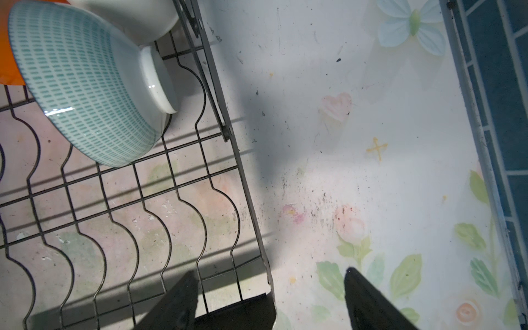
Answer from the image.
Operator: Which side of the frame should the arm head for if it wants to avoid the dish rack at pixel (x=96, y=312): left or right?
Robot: right
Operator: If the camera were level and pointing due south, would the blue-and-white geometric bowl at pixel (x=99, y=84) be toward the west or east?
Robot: east
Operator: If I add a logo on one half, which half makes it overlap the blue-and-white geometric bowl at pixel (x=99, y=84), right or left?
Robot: left
